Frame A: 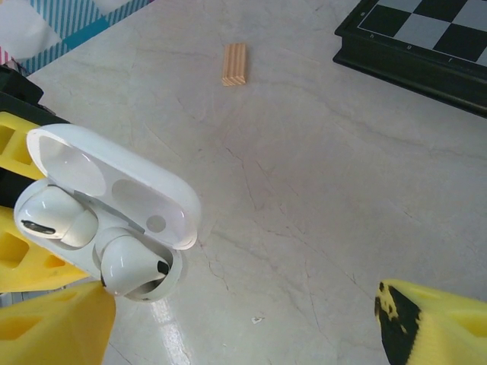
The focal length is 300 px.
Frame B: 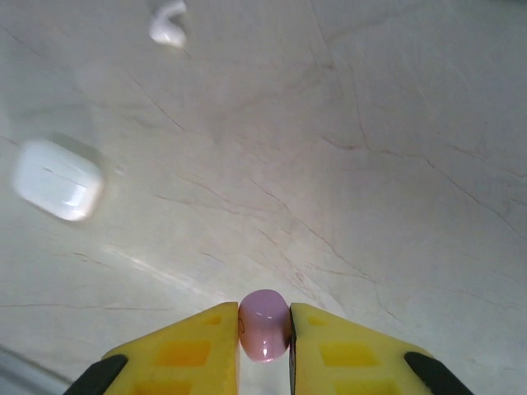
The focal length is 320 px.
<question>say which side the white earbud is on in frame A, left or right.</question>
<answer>left</answer>
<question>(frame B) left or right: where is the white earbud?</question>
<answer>left</answer>
